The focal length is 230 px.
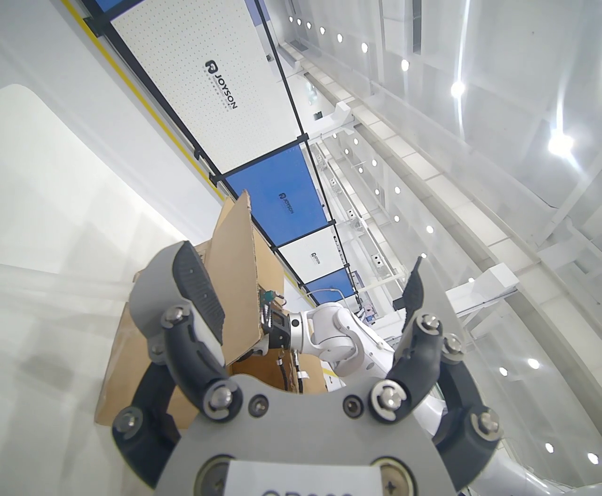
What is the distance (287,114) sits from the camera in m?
2.237

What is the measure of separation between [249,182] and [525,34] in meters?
4.609

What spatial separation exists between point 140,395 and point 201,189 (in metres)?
2.447

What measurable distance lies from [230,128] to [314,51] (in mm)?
8462

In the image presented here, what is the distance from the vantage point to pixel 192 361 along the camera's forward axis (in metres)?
0.069

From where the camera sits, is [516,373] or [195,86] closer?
[195,86]

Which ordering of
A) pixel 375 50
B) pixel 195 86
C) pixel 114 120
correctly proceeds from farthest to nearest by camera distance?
pixel 375 50 → pixel 195 86 → pixel 114 120

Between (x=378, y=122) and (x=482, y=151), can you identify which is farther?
(x=378, y=122)

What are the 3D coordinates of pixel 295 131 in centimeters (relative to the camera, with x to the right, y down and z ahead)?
(-12.0, -125.2, 238.4)

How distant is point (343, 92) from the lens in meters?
7.440

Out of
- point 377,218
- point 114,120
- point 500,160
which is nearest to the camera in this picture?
point 114,120

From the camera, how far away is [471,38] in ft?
11.717

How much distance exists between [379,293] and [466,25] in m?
6.180

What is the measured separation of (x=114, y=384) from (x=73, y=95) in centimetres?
170.1

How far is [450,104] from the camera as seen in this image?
15.016 feet

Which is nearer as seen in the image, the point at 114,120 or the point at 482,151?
the point at 114,120

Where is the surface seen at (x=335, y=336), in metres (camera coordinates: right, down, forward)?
(0.054, 0.165, 0.422)

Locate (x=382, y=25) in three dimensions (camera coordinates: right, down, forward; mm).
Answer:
(1802, -5334, 5002)

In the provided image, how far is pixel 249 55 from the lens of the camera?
180.9 centimetres

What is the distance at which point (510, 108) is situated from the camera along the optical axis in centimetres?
357.5

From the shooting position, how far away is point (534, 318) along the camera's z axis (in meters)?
4.100

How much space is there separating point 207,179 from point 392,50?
5.679m

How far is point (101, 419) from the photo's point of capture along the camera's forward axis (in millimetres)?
248
